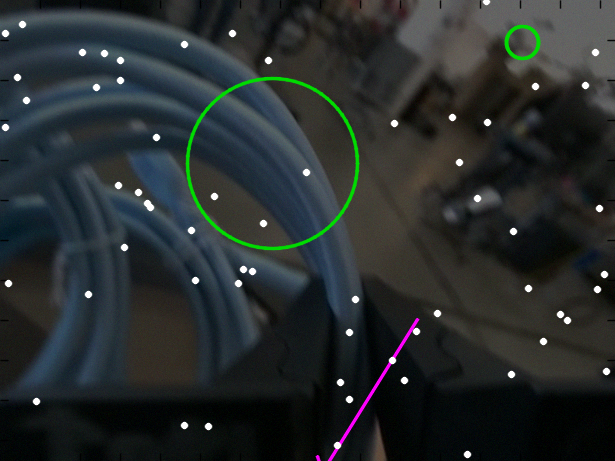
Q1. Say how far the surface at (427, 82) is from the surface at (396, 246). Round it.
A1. Roughly 3.1 m

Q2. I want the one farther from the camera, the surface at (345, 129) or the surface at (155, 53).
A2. The surface at (345, 129)

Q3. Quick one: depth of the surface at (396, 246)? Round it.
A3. Roughly 2.6 m

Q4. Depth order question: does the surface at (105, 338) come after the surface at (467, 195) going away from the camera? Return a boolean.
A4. False

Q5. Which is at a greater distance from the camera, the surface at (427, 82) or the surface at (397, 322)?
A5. The surface at (427, 82)

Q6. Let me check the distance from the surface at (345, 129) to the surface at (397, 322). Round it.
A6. Roughly 4.0 m

